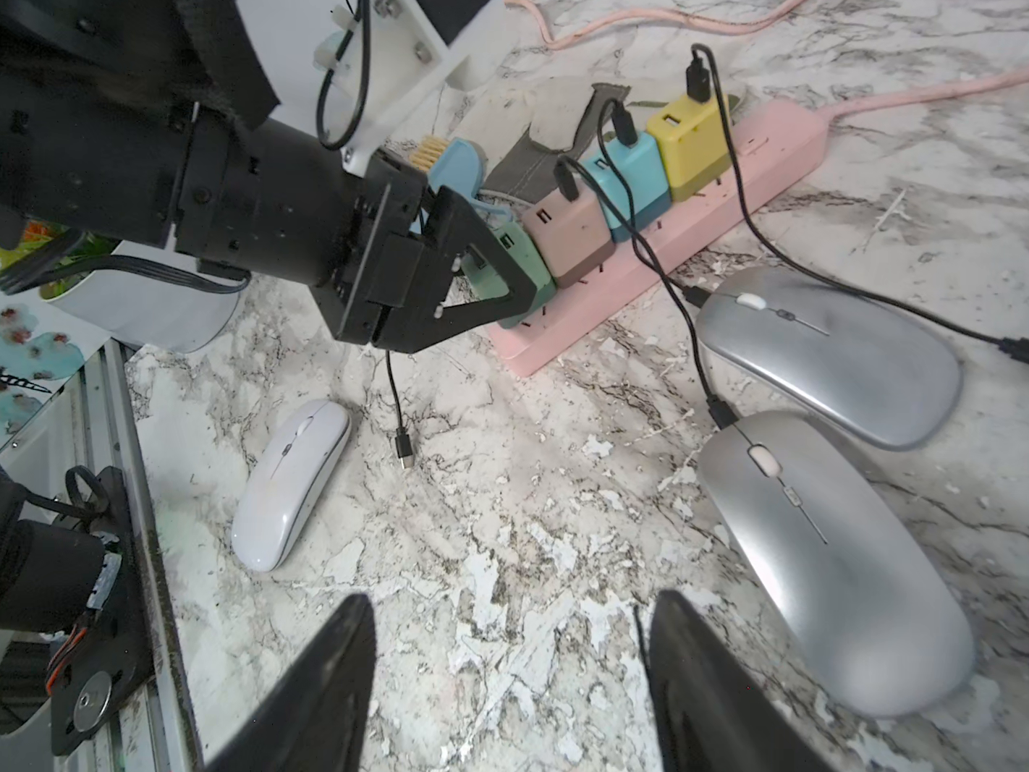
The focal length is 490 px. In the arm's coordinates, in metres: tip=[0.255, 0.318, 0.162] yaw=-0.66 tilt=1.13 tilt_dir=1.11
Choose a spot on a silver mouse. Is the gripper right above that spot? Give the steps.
Silver mouse: at (836, 575)
Where the gripper would land: (637, 681)
Offset right in the picture ~ 0.084 m
Offset up in the picture ~ 0.030 m
Picture right, in the arm's axes = (cos(yaw), sin(yaw)) = (cos(-0.66), sin(-0.66)) = (0.790, -0.613)
Picture up, in the arm's axes = (-sin(yaw), cos(yaw)) = (0.613, 0.790)
Move = offset right * picture right + offset up * picture up = 0.084 * (0.790, -0.613) + 0.030 * (0.613, 0.790) = (0.085, -0.028) m
Target = tip + move = (0.255, 0.318) + (0.085, -0.028) = (0.340, 0.290) m
Distance to move = sqrt(0.085**2 + (-0.028)**2) = 0.089 m
Lined up (within 0.02 m)? 0.089 >= 0.02, so no
